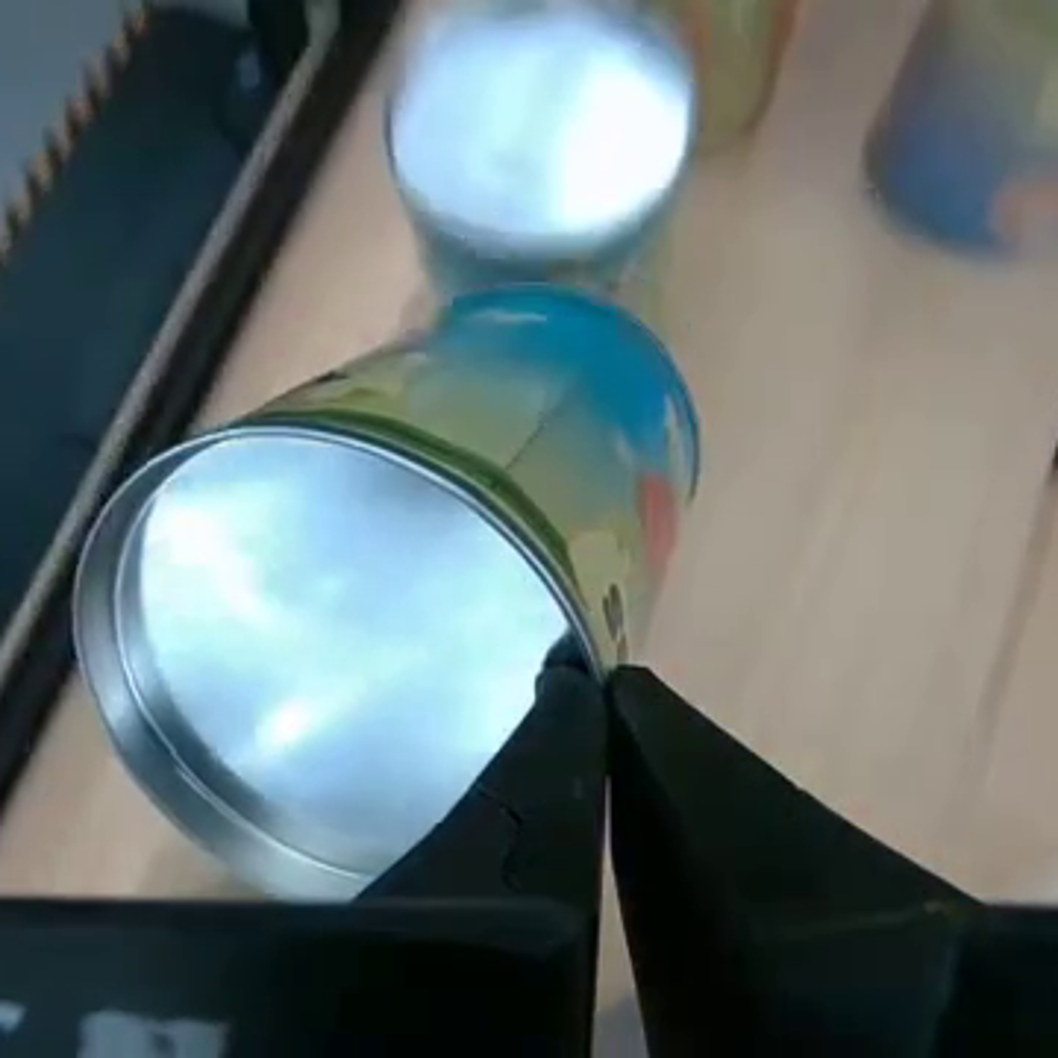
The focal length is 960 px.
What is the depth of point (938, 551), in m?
0.271
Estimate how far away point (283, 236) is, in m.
0.490
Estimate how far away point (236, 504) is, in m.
0.130
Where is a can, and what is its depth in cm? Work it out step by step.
Position in the image: (542, 101)
Opposite edges: (389, 151), (686, 151)
Size in pixels = 686 - 389 = 297 px
Actual size ≈ 6.4 cm
Distance = focal length · actual size / size in pixels = 960 · 6.4 / 297 = 20.7 cm
